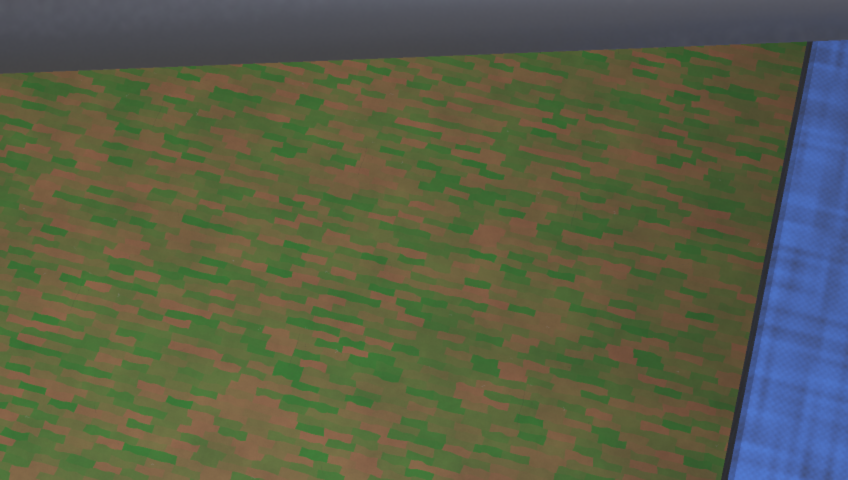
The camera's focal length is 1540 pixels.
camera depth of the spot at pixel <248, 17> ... 0.3 metres
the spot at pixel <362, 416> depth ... 1.6 metres
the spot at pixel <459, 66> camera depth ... 1.8 metres
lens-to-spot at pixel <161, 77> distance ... 1.8 metres
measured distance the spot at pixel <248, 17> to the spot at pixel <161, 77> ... 1.5 metres
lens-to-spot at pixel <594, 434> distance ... 1.6 metres
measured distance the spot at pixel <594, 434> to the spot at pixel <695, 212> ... 0.3 metres
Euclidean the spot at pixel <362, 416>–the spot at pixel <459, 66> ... 0.5 metres
